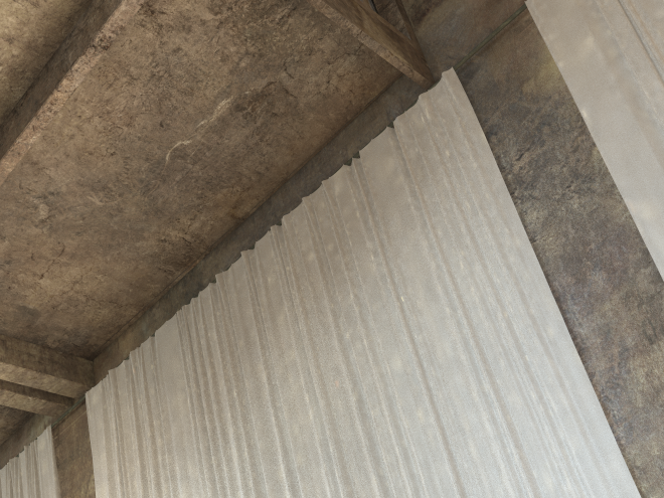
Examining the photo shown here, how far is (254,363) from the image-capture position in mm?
11354

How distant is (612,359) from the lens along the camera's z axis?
8160mm

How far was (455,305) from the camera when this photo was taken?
942 centimetres

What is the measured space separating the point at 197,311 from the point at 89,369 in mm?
2975

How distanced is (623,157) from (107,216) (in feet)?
21.9

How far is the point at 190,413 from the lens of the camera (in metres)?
11.9

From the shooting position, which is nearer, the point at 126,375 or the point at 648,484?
the point at 648,484

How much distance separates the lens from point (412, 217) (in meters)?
10.3

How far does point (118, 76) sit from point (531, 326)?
5.45 metres

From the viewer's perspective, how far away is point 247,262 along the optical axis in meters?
12.1

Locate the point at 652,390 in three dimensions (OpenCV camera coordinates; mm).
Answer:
(2770, 1233, 7790)

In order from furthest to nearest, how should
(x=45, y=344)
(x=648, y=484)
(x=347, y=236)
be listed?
(x=45, y=344) > (x=347, y=236) > (x=648, y=484)

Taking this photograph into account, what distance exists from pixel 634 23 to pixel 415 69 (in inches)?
97.5

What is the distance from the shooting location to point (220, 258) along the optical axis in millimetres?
12915

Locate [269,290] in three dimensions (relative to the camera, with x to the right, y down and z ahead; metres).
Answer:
(-0.82, 0.54, 11.65)

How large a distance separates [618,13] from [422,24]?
285 centimetres

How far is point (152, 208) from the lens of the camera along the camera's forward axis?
12.2 metres

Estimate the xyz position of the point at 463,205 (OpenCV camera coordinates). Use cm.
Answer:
(140, -44, 987)

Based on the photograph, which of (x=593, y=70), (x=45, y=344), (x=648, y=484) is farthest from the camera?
(x=45, y=344)

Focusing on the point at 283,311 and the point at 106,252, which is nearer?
the point at 283,311

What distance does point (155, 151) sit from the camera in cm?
1145

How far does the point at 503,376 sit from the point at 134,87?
213 inches

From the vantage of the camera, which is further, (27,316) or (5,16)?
(27,316)
